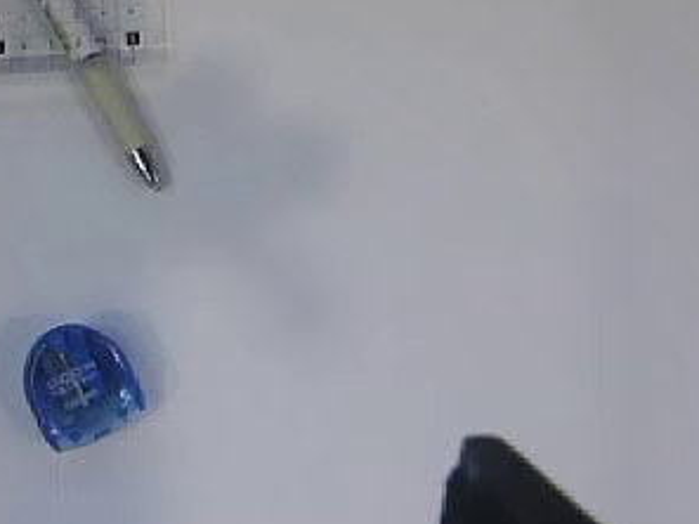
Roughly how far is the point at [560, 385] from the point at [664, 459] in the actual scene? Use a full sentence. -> Going straight from the point at [560, 385] to the point at [664, 459] covers 4.1 cm.
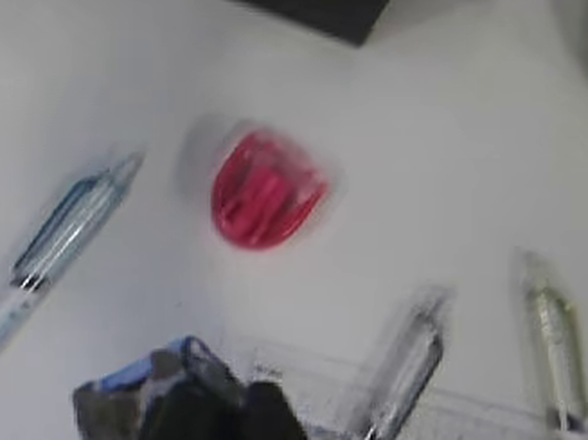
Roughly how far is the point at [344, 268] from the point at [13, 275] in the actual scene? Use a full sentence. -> Going straight from the point at [344, 268] to the point at [13, 275] covers 12.5 cm.
